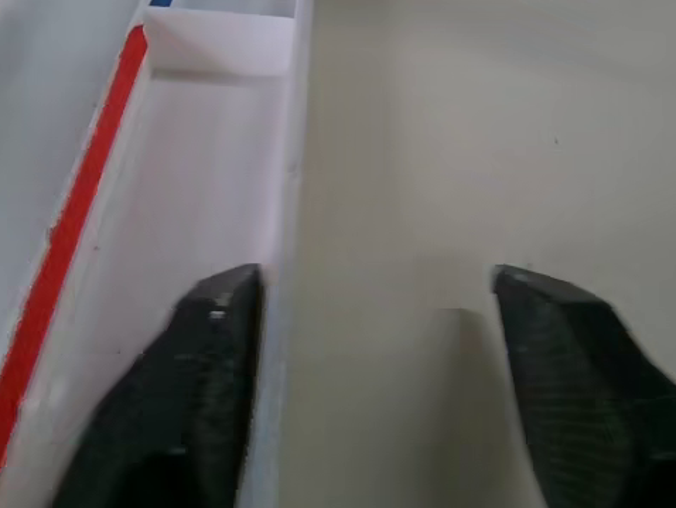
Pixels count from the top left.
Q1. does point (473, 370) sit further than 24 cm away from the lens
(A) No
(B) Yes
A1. (A)

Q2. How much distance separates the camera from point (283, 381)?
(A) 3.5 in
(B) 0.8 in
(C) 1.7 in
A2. (A)

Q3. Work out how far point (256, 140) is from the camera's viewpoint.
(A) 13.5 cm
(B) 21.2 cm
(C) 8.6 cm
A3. (A)

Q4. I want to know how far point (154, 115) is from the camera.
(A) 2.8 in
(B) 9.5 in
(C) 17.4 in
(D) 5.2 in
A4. (D)

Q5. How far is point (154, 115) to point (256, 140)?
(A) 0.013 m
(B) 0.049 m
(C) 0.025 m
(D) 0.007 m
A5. (C)

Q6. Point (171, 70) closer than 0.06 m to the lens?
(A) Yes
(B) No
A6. (B)

